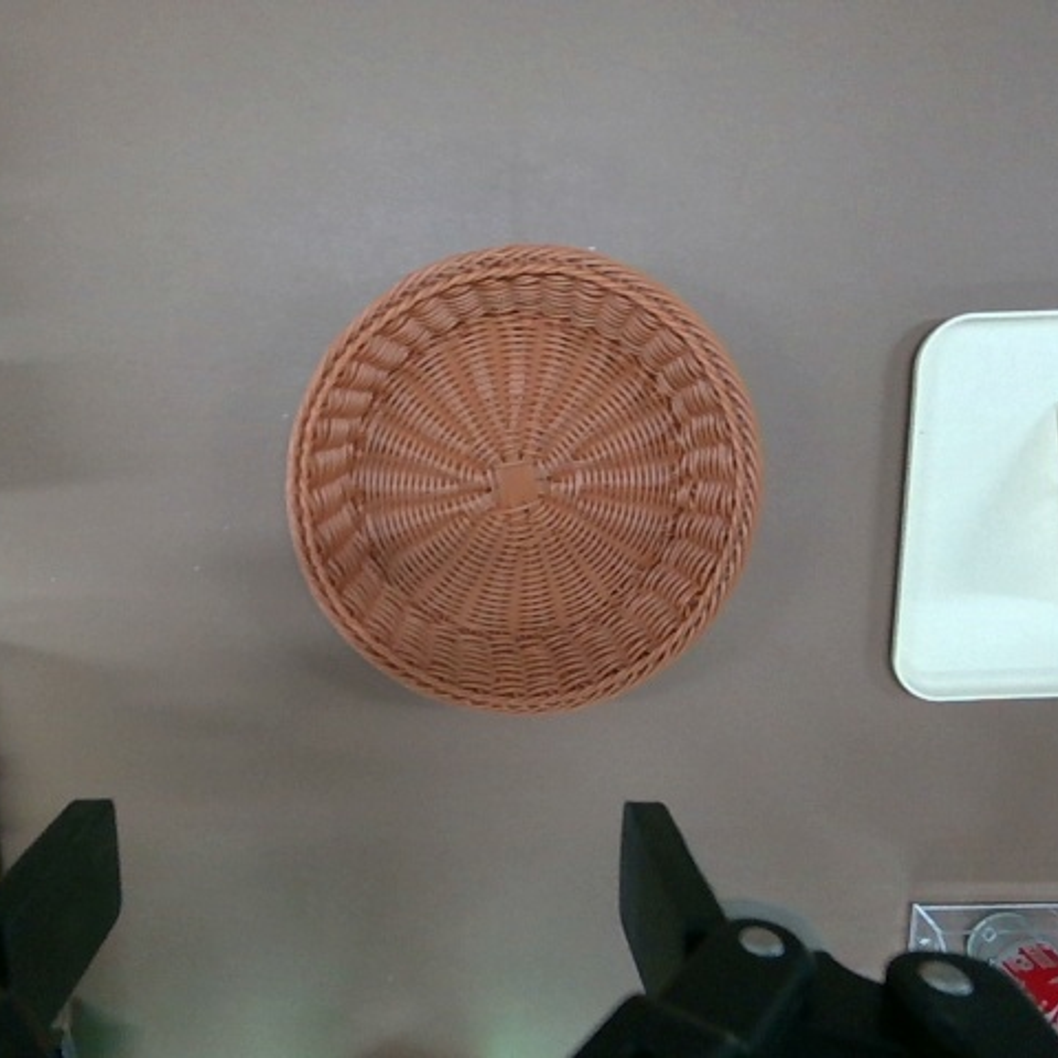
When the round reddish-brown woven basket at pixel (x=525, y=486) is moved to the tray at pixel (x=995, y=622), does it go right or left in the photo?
Right
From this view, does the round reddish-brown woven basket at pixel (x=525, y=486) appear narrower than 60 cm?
Yes
